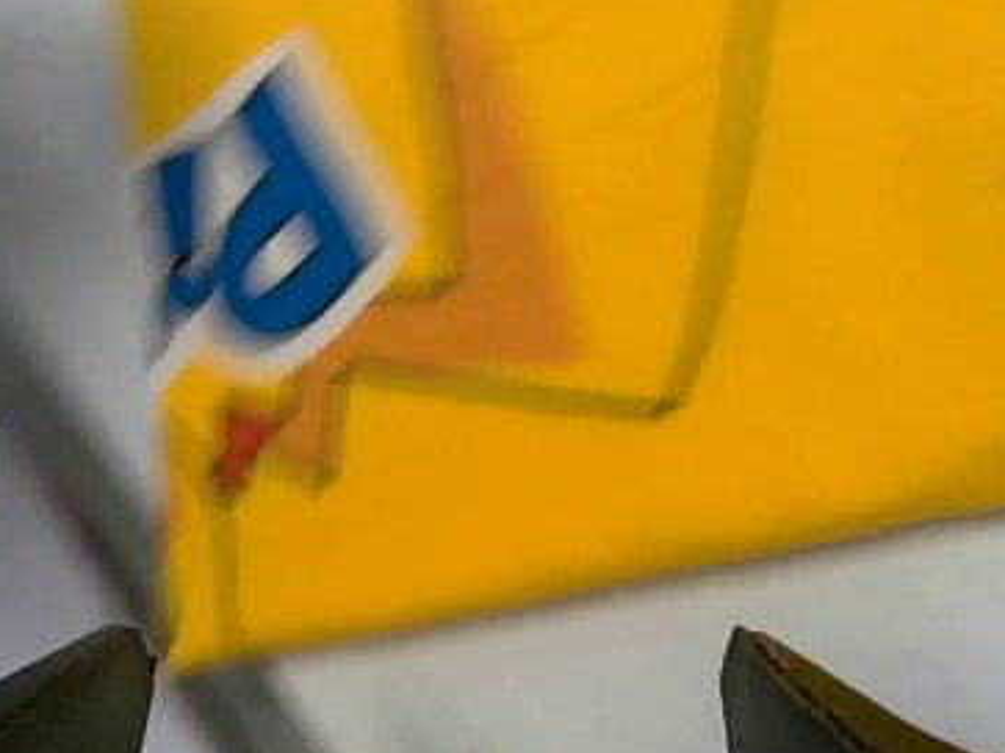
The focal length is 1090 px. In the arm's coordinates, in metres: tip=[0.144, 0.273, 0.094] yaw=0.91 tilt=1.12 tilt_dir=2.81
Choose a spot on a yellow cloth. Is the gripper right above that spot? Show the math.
Yellow cloth: at (845, 195)
Where the gripper would land: (672, 667)
Offset right in the image ≈ 0.038 m
Offset up in the image ≈ 0.088 m
Image right, in the arm's axes = (cos(yaw), sin(yaw)) = (cos(0.91), sin(0.91)) = (0.614, 0.790)
Image up, in the arm's axes = (-sin(yaw), cos(yaw)) = (-0.790, 0.614)
Move = offset right · image right + offset up · image up = 0.038 · (0.614, 0.790) + 0.088 · (-0.790, 0.614) = (-0.046, 0.084) m
Goal = tip + move = (0.144, 0.273) + (-0.046, 0.084) = (0.098, 0.357) m
Distance to move = √((-0.046)² + 0.084²) = 0.096 m
Lined up (within 0.02 m)? 0.096 ≥ 0.02, so no
